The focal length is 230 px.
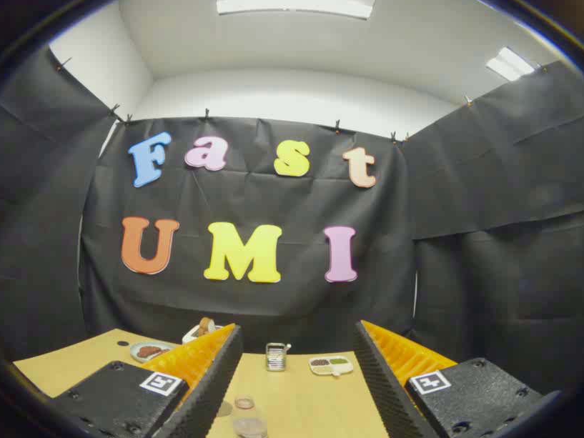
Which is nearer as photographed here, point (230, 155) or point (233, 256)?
point (233, 256)

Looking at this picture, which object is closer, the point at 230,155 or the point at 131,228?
the point at 131,228

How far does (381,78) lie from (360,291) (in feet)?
8.76

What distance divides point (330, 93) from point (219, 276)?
2.10 m

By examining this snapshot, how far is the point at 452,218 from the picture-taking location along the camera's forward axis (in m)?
0.91

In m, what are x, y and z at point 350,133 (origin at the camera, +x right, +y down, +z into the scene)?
(0.370, -0.632, 1.384)

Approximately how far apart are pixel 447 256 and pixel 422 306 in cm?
30.7

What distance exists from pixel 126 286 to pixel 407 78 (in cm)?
334.2

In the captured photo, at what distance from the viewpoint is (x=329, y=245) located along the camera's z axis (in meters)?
1.07

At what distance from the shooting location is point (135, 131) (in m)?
1.26

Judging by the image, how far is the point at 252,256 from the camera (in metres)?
1.03

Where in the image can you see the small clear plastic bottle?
(249, 426)

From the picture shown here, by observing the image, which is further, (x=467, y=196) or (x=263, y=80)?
(x=263, y=80)

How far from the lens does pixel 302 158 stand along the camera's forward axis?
50.20 inches

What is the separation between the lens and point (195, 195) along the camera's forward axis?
1122 millimetres

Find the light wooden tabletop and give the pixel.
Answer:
[318, 414]

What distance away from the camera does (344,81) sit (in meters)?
2.08

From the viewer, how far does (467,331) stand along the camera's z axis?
65.3 cm

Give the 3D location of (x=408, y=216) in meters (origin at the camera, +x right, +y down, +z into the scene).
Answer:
(0.629, -0.028, 1.161)
